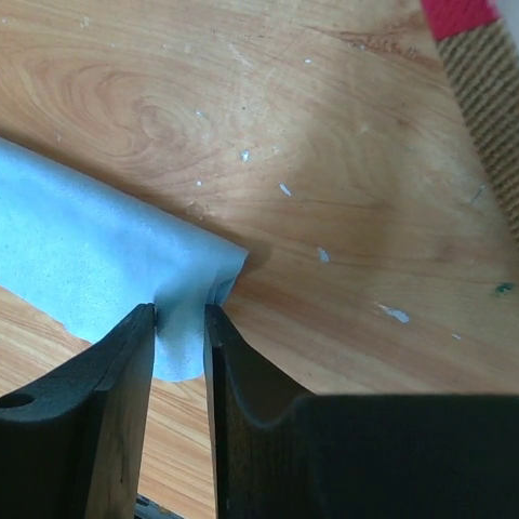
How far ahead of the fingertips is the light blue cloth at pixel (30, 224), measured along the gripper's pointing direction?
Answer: approx. 3.0 centimetres
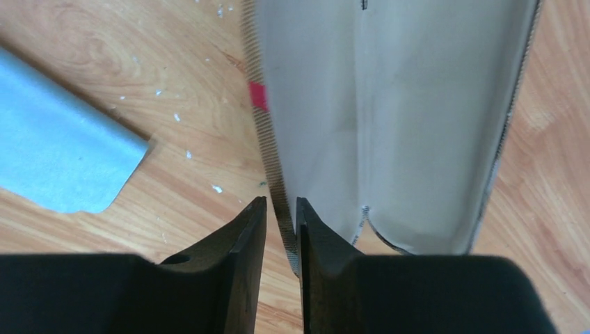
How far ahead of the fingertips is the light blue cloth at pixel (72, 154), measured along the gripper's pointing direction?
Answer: approx. 1.5 centimetres
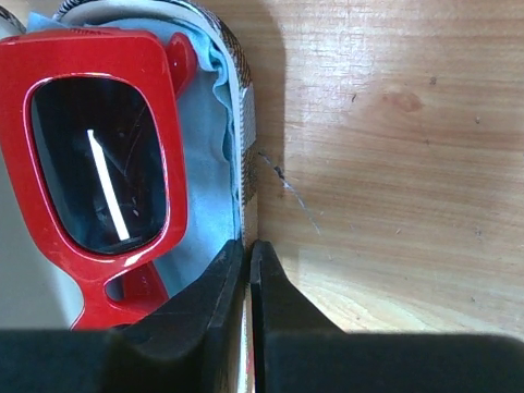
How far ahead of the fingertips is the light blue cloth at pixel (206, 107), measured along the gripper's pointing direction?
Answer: approx. 1.6 centimetres
